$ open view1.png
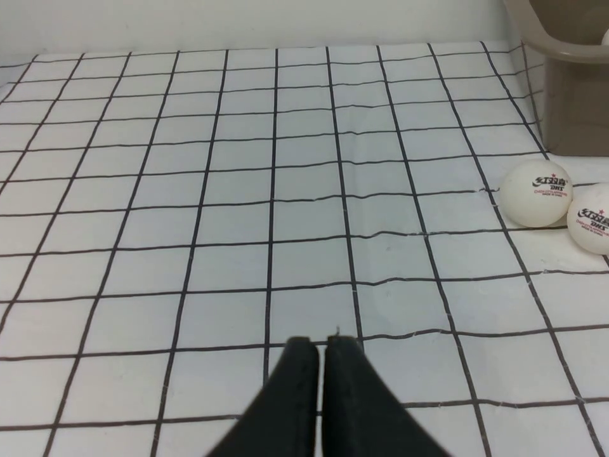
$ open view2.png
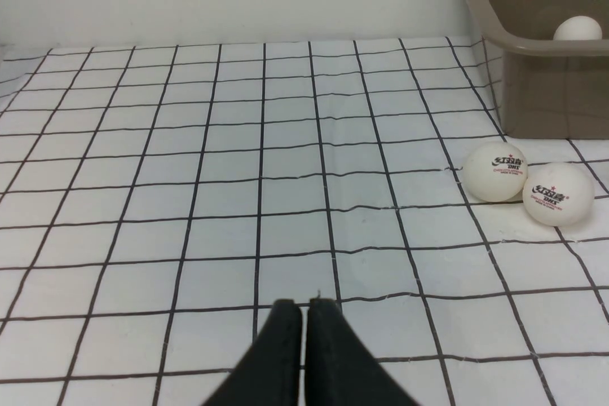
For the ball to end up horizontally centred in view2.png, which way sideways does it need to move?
left
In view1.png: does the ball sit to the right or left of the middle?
right
